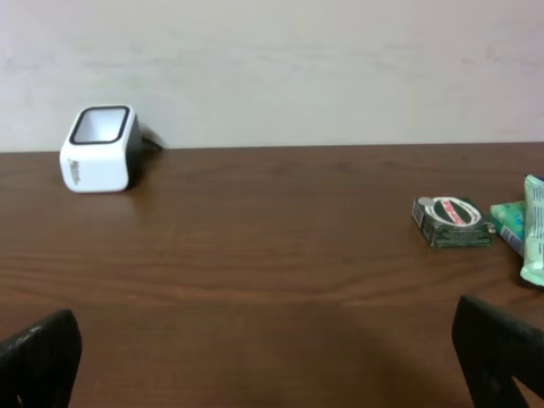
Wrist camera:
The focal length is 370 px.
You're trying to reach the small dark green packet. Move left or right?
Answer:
right
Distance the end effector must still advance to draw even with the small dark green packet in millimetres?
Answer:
255
